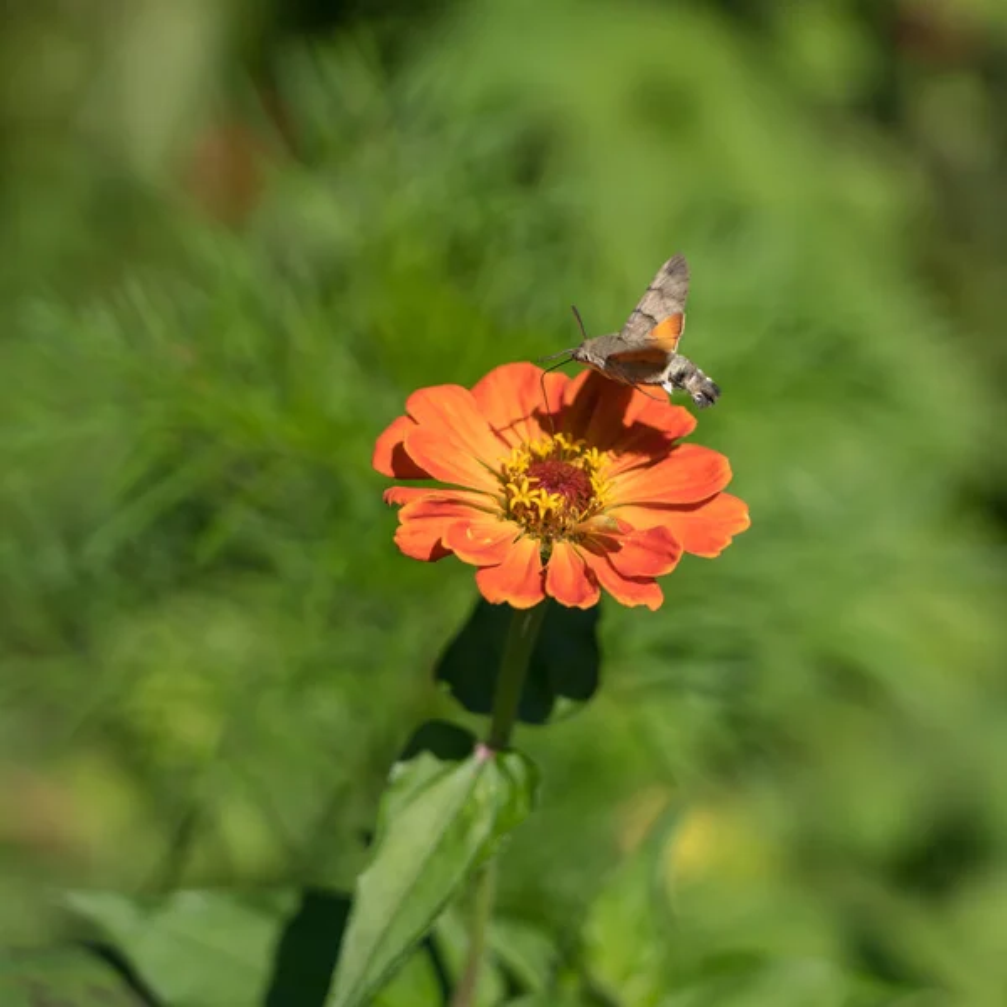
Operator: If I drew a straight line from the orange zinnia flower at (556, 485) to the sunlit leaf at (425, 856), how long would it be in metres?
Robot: 0.070
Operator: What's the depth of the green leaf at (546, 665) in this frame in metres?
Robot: 0.323
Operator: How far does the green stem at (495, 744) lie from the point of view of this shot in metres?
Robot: 0.312
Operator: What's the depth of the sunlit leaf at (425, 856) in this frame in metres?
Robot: 0.296
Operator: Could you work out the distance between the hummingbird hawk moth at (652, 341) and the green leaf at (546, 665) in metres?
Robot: 0.059
